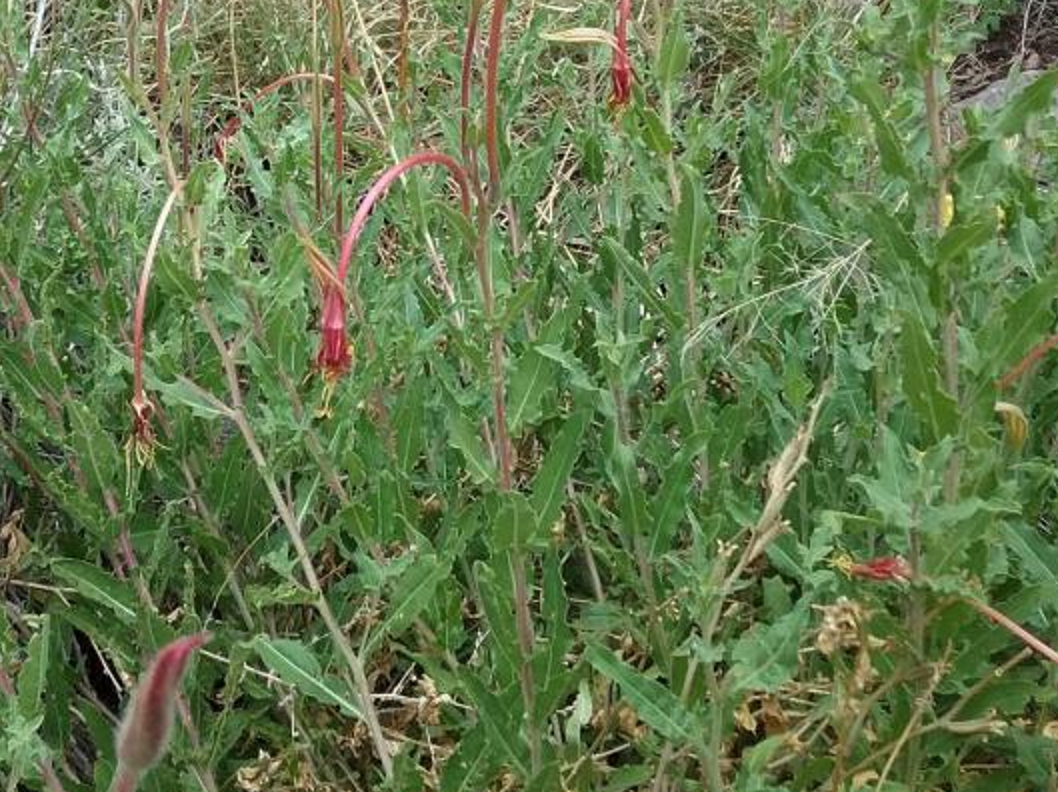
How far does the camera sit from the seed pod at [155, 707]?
Maybe 66.8 centimetres.
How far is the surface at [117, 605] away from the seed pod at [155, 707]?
I get 38.9 centimetres.
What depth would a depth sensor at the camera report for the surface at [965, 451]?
I'd say 86.0 centimetres.
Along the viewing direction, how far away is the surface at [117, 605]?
I'd say 105.3 centimetres.
